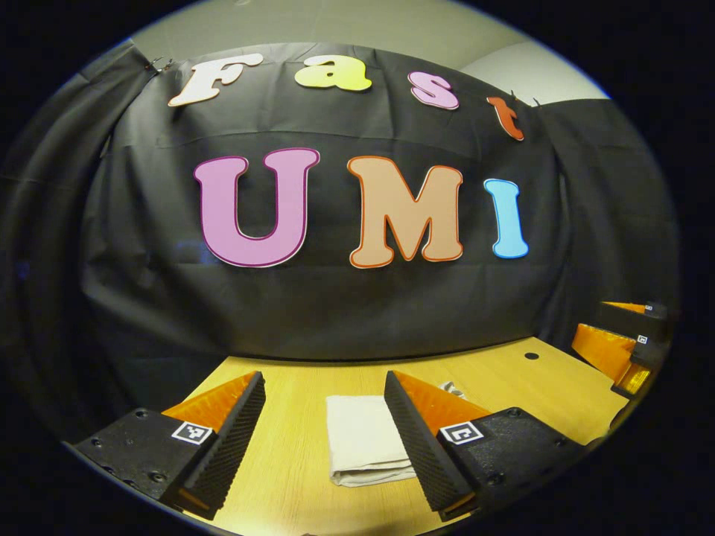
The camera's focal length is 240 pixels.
Question: how far away is the folded white trousers at x=365, y=441 from the camera in this shot
Tell me briefly.
Answer: 312 mm or so.

Question: How far away from the viewer does the surface at x=503, y=226 sit? Tell me briefly.
Answer: Its depth is about 613 mm.

Question: Estimate the distance that separates the surface at x=199, y=309 and the folded white trousers at x=365, y=441. Tell me briefly.
Answer: About 525 mm.

Question: Report the point-to-point distance between the surface at x=328, y=94 and the surface at x=127, y=295. Tell me briefly.
Answer: 885 mm

Question: Estimate the camera's range to the surface at x=298, y=345. Tell me briefly.
Answer: The depth is 584 mm.

